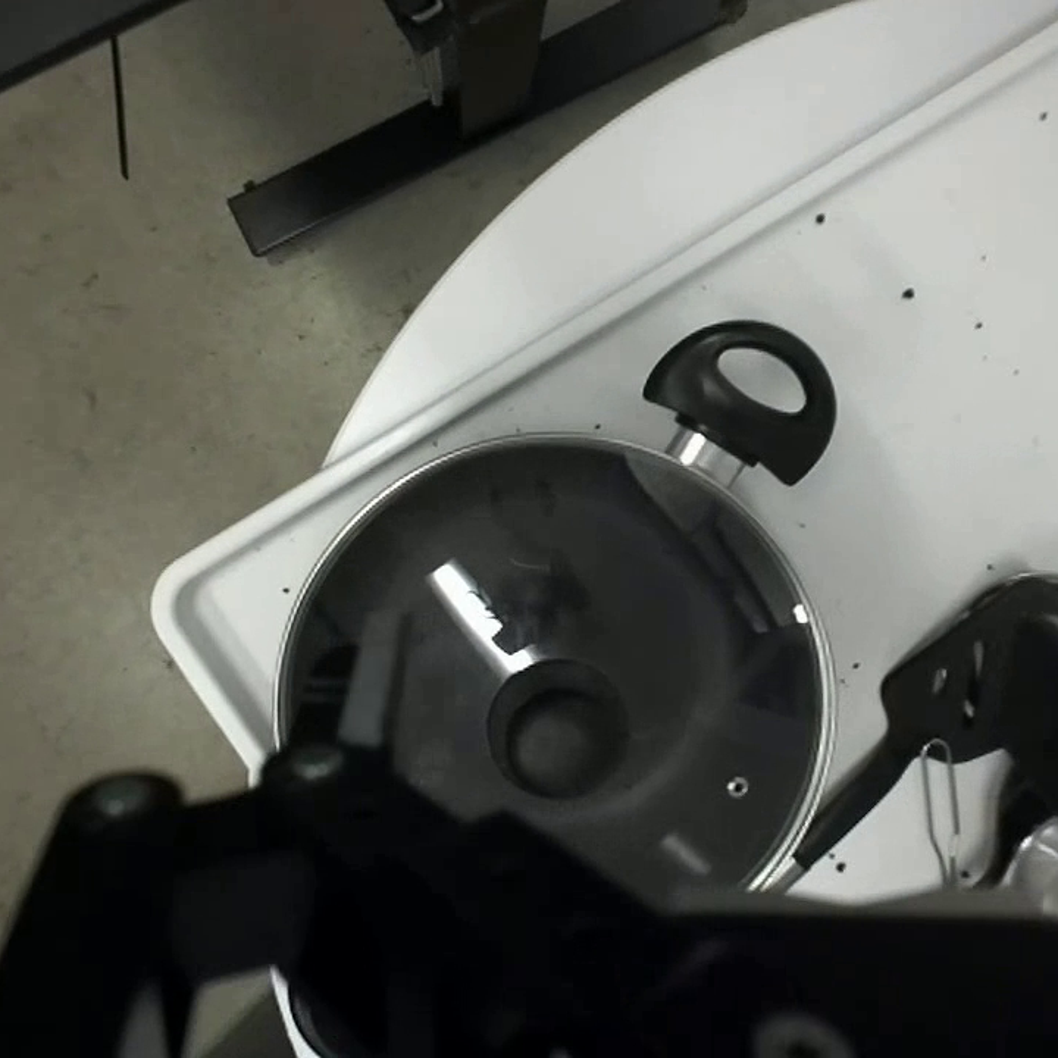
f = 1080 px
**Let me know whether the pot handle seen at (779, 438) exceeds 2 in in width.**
Yes

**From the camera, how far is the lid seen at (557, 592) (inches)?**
Depth: 20.3 in.

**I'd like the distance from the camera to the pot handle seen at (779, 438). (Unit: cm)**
Around 47.7 cm.

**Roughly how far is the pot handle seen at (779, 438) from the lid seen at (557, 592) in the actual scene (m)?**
Roughly 0.125 m in a straight line.

